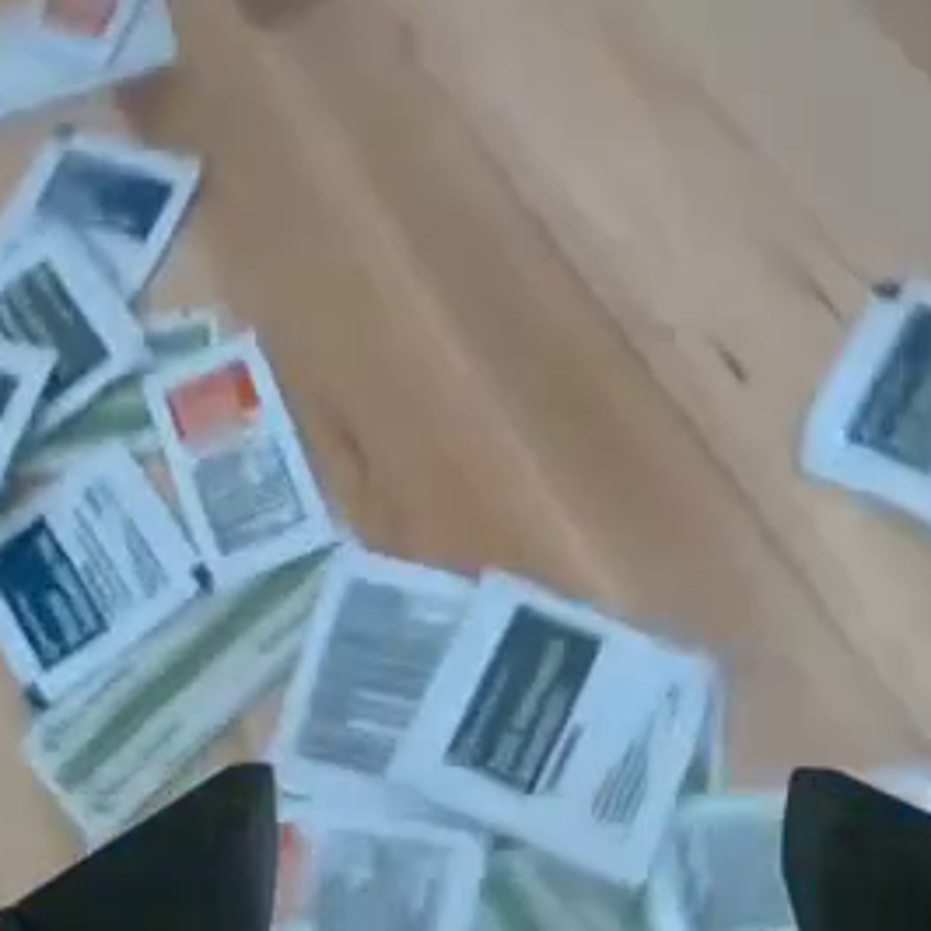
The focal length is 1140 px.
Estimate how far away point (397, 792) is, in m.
0.240
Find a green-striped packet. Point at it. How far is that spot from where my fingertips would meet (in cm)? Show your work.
Where the fingertips would meet: pixel (536, 809), depth ≈ 10.9 cm
Green-striped packet: pixel (124, 733), depth ≈ 25.7 cm
Ahead = object depth − fingertip depth = 25.7 − 10.9 = 14.8 cm
Right of the fingertips ≈ -7.9 cm
Down from the fingertips ≈ 0.8 cm
Straight-line distance = √(ahead² + right² + down²) = √(14.8² + (-7.9)² + 0.8²) = 16.8 cm
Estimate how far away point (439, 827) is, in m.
0.237
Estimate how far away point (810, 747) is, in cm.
23.1
